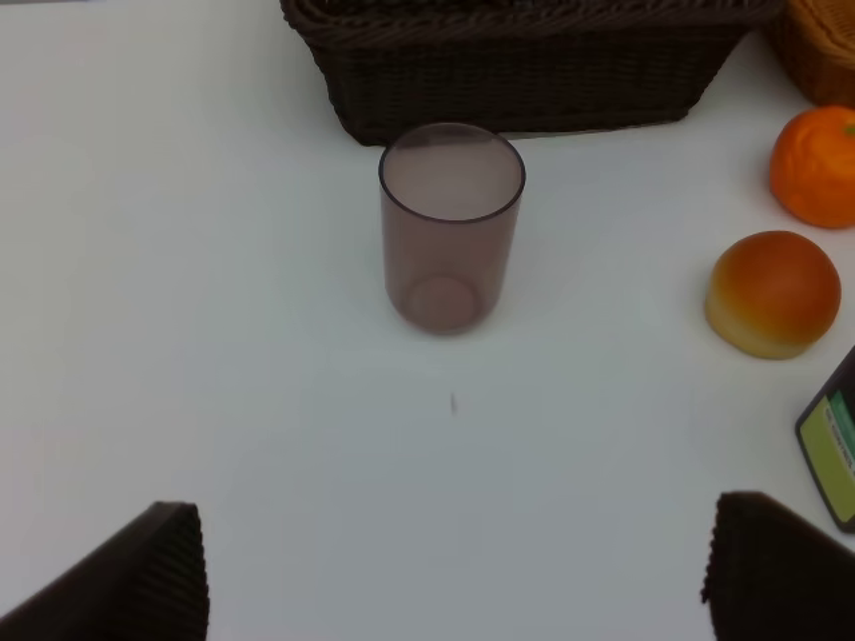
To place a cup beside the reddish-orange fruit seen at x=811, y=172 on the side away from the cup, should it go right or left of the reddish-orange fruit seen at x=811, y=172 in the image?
right
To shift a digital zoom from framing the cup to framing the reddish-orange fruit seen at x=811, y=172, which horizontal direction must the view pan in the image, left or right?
right
